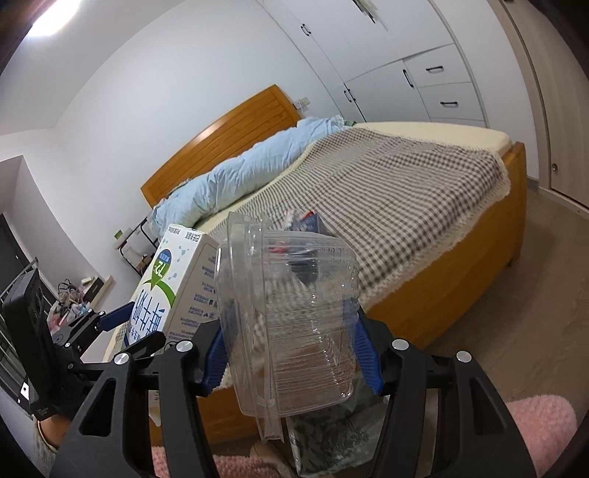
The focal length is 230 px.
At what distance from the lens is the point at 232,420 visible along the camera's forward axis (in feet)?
1.251

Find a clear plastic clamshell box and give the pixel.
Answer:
[291,313]

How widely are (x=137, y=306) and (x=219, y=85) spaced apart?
7.743ft

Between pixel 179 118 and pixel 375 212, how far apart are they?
7.461 ft

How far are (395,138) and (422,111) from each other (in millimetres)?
779

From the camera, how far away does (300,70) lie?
183.1 centimetres

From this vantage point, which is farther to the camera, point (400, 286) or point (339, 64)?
point (339, 64)

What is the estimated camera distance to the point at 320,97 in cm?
199.0

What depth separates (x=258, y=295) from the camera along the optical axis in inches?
3.61

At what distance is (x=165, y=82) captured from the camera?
5.327 feet

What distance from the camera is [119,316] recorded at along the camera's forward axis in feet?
0.605

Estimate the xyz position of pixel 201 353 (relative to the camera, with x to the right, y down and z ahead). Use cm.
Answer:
(-3.6, 4.3, 7.7)

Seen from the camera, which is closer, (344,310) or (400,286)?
(344,310)

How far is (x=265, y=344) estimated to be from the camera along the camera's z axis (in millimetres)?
91

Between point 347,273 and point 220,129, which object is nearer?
point 347,273

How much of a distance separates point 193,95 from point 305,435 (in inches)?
102.33

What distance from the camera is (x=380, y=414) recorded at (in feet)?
1.401

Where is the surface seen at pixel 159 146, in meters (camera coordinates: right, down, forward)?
(-1.386, -1.018, 1.893)

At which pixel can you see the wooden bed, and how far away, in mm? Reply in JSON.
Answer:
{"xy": [460, 294], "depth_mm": 434}
